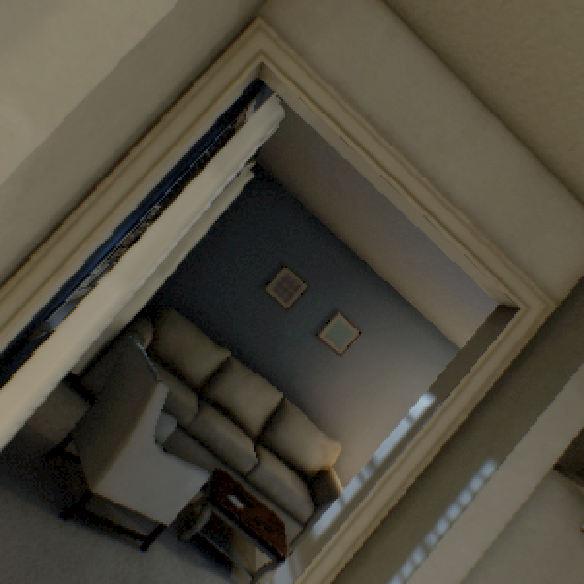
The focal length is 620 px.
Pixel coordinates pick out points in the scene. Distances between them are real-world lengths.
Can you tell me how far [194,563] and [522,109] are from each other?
3.52m

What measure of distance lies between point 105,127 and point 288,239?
4869 mm

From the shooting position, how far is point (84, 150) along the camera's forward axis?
1.45 metres

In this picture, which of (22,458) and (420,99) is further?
(22,458)

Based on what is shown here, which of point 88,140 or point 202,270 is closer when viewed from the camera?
point 88,140

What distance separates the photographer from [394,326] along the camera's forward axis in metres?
6.49

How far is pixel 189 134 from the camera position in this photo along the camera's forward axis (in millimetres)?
1777

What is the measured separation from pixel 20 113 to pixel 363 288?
539 centimetres

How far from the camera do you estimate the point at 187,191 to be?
2.76 meters

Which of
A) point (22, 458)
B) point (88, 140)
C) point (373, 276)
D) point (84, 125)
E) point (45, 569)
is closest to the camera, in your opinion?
point (84, 125)

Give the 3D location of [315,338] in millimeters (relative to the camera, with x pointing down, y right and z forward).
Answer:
(464, 267, 6405)

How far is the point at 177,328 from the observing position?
581 cm

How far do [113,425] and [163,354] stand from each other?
212 cm

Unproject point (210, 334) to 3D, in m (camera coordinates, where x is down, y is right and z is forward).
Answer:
(0.41, -0.78, 6.28)

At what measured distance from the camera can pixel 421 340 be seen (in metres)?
6.53

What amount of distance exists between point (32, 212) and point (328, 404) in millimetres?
5250

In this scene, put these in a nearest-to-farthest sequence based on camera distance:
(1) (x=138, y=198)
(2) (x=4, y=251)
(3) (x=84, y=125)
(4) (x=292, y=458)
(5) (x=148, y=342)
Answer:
(3) (x=84, y=125)
(2) (x=4, y=251)
(1) (x=138, y=198)
(5) (x=148, y=342)
(4) (x=292, y=458)

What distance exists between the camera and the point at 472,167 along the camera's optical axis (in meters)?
1.90

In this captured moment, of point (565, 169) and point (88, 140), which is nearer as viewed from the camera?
point (88, 140)

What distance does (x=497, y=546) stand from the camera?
184cm

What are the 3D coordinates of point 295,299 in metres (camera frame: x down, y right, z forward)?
(0.06, 0.07, 6.34)

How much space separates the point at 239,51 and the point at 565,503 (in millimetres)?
1662

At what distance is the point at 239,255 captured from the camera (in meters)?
6.26
